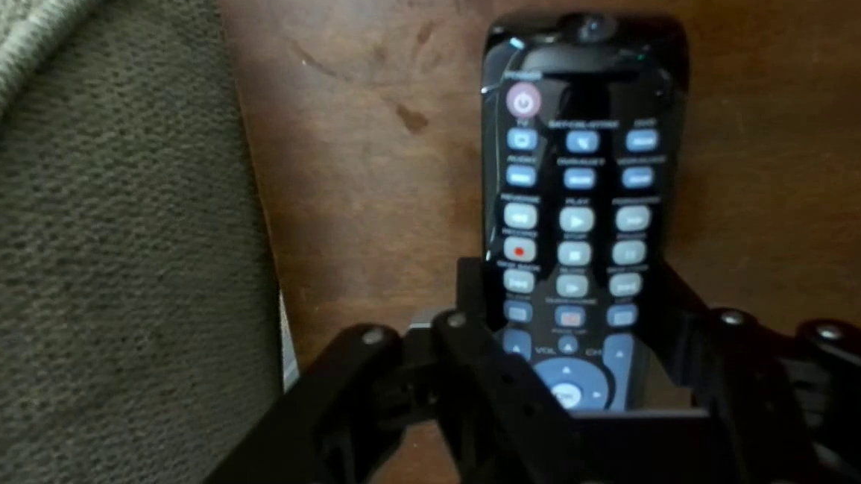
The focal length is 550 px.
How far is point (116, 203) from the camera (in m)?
0.153
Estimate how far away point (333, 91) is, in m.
0.188
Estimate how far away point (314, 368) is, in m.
0.107
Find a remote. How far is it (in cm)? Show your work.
Pixel: (584, 82)
Opposite edges: (483, 209), (666, 214)
Size in the image = √((666 − 483)² + (214 − 209)²) = 183 px
Actual size ≈ 4.7 cm
Distance = focal length × actual size ÷ size in the image = 550 × 4.7 ÷ 183 = 14.1 cm
